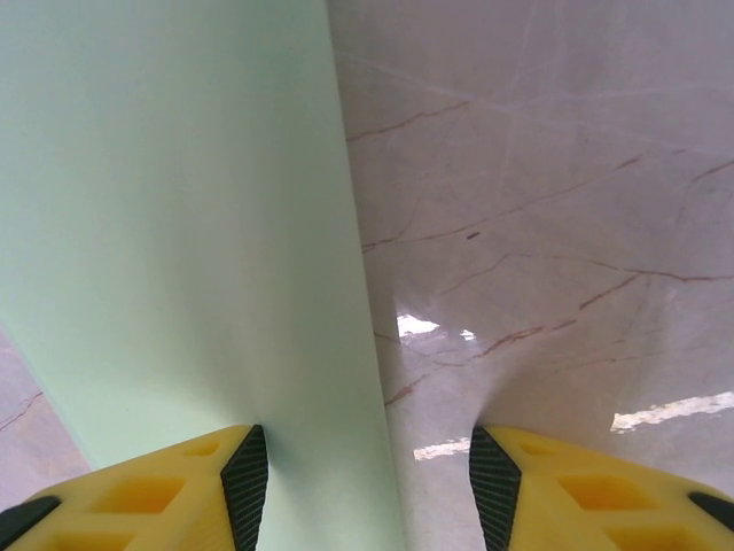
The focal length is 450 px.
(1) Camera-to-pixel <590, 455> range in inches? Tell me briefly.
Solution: Looks like 2.9 inches.
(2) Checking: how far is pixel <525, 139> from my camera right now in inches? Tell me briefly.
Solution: Maybe 2.4 inches.
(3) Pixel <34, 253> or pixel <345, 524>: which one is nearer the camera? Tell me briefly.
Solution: Closer: pixel <34, 253>
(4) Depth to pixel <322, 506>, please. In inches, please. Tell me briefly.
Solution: It's roughly 4.4 inches from the lens.
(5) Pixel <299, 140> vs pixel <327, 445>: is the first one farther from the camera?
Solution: No
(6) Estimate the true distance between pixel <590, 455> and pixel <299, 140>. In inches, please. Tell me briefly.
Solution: Looks like 2.7 inches.
